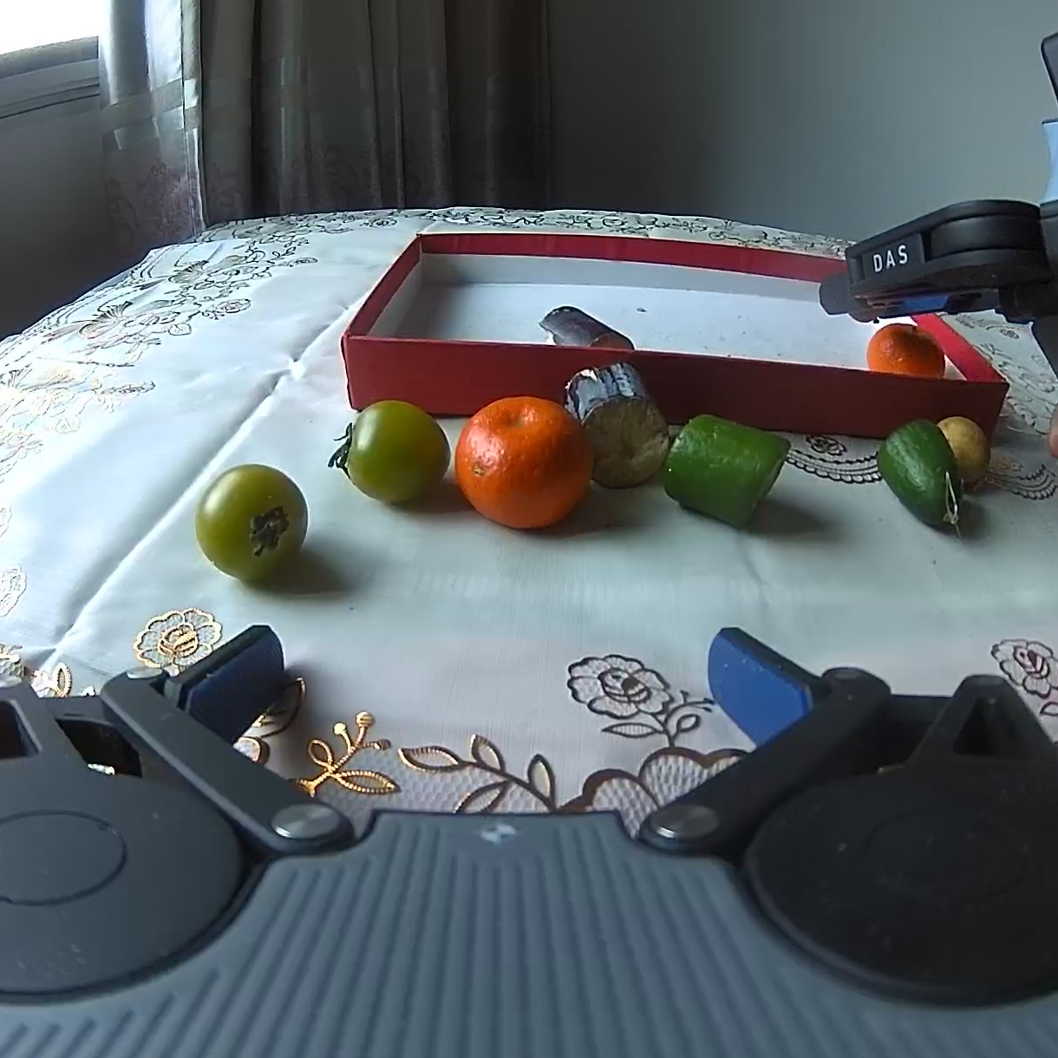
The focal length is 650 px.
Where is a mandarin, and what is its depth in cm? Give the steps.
Position in the image: (522, 460)
Endpoints: (454, 462), (591, 462)
Size in the image = 591 − 454 = 137 px
Actual size ≈ 4.3 cm
Distance = focal length × actual size ÷ size in the image = 650 × 4.3 ÷ 137 = 20.4 cm
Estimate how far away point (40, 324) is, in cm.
41.5
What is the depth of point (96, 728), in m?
0.080
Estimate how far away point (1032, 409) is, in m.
0.293
